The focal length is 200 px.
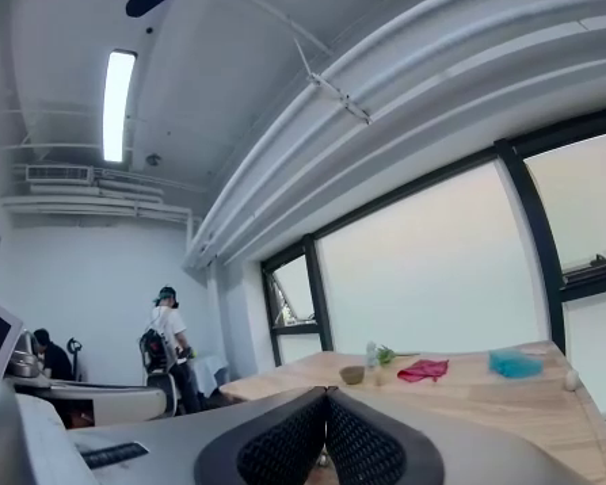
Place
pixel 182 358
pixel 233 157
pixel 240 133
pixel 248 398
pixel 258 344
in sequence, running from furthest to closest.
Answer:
pixel 233 157 → pixel 240 133 → pixel 258 344 → pixel 182 358 → pixel 248 398

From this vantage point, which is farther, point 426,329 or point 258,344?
point 258,344

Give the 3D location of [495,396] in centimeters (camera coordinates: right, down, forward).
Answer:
(47.5, 36.2, 27.9)

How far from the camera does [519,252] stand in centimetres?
75.3

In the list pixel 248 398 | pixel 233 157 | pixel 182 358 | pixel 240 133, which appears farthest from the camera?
pixel 233 157

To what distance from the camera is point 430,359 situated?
0.677 meters

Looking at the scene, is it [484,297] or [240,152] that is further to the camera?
[240,152]

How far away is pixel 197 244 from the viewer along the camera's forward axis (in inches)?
87.79

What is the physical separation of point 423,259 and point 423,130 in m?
0.769

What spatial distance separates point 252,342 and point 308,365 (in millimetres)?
1296

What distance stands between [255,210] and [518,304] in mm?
1971

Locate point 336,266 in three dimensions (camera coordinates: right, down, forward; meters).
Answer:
(0.291, 0.201, 1.739)

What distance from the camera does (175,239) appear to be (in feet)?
9.348

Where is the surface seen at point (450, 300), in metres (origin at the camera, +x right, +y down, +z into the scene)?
(0.888, 0.319, 1.004)

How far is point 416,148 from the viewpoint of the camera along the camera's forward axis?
976 millimetres

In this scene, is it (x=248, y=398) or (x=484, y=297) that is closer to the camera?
(x=248, y=398)

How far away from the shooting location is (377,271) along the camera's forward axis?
1428 millimetres

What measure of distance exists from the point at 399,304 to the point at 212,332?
2516mm

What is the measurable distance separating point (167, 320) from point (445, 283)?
2.324 m

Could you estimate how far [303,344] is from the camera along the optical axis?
6.217 feet

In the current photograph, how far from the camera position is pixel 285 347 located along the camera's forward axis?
6.958 ft

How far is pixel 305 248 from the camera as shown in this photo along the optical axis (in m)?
1.935

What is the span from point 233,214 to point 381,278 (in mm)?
1344
